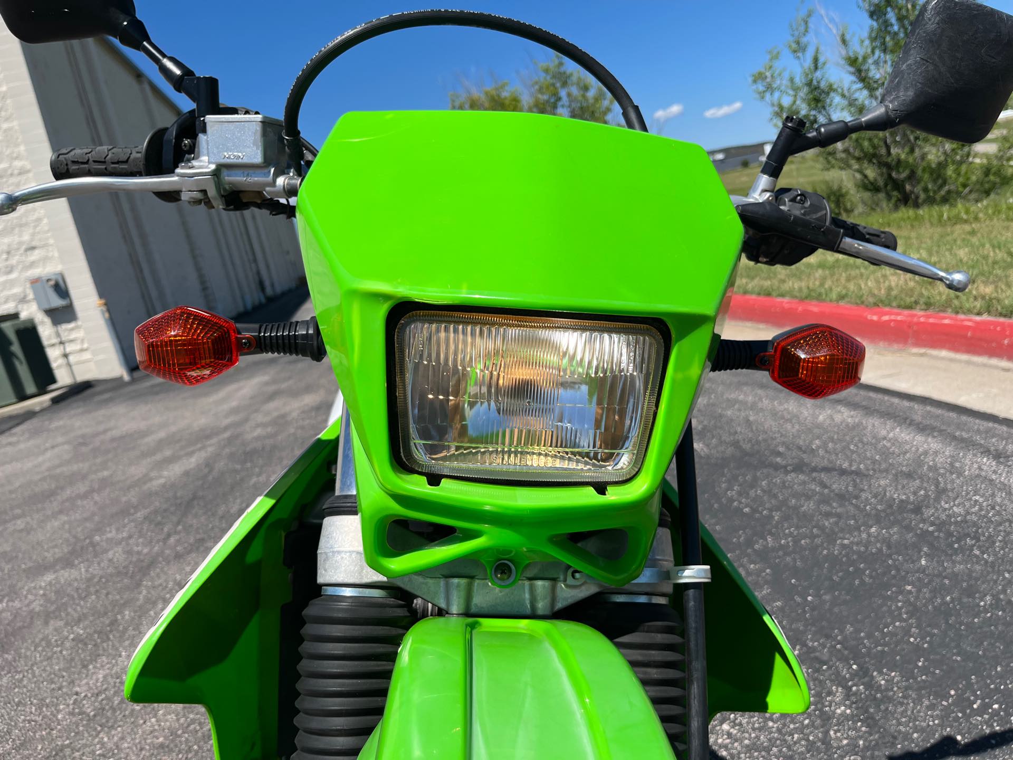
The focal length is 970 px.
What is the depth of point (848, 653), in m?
1.192
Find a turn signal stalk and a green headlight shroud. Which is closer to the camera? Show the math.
Turn signal stalk: at (215, 342), depth ≈ 72.4 cm
Green headlight shroud: at (508, 262), depth ≈ 59.1 cm
Depths: 59.1 < 72.4
Closer: green headlight shroud
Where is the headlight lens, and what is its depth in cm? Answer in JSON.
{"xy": [526, 396], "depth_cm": 62.0}
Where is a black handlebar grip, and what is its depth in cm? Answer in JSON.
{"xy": [97, 162], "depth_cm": 88.3}
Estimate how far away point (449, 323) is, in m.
0.602
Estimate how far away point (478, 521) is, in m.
0.612
